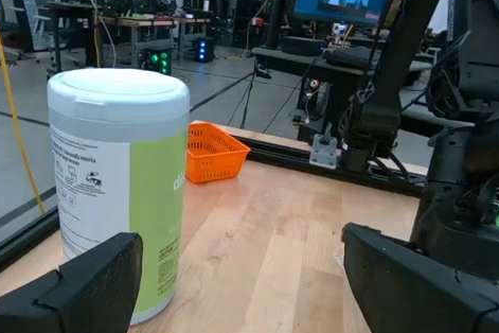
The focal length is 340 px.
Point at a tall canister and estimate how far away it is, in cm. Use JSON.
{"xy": [119, 107], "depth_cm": 22.4}
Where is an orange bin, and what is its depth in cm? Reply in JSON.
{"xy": [220, 144], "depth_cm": 66.7}
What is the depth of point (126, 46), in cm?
430.0
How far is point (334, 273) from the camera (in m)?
0.41
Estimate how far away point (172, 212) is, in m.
0.29
